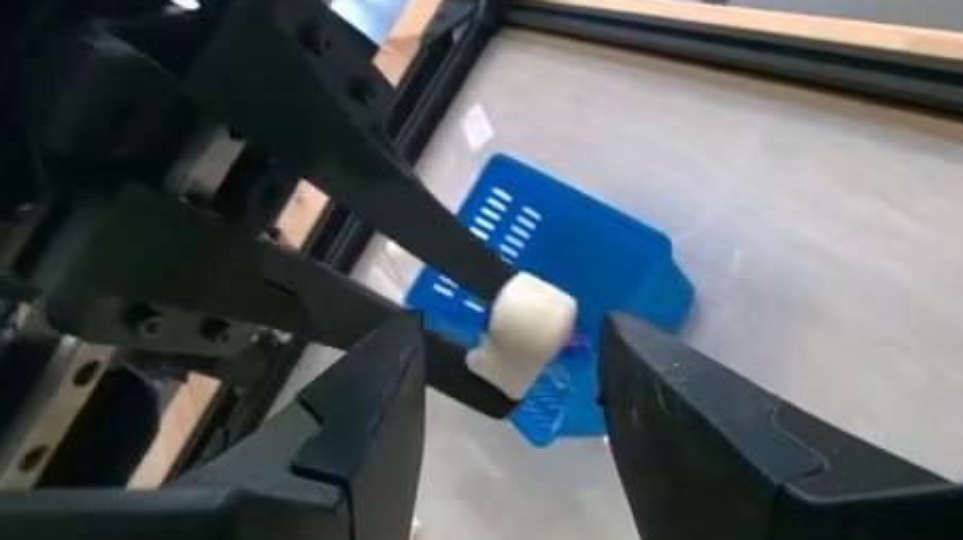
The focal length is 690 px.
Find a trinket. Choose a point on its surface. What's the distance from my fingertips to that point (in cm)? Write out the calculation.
Where the fingertips would meet: at (530, 349), depth ≈ 10.9 cm
Trinket: at (530, 326), depth ≈ 11.1 cm
Ahead = object depth - fingertip depth = 11.1 - 10.9 = 0.2 cm
Right of the fingertips ≈ 0.0 cm
Down from the fingertips ≈ -0.3 cm
Total distance = √(ahead² + right² + down²) = √(0.2² + 0.0² + (-0.3)²) = 0.4 cm
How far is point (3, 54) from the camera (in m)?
0.123
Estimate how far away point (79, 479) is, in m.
0.160
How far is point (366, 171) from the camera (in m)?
0.123
